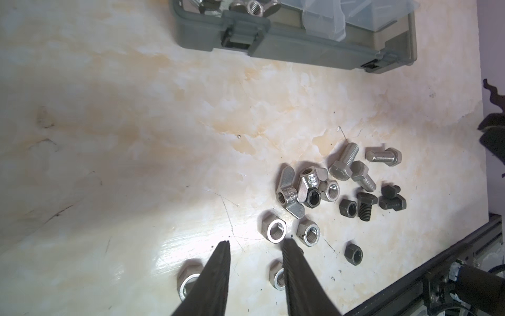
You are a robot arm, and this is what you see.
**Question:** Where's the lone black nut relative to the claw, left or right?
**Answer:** right

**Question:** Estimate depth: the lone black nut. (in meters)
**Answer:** 0.233

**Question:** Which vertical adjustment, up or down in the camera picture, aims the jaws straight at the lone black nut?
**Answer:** down

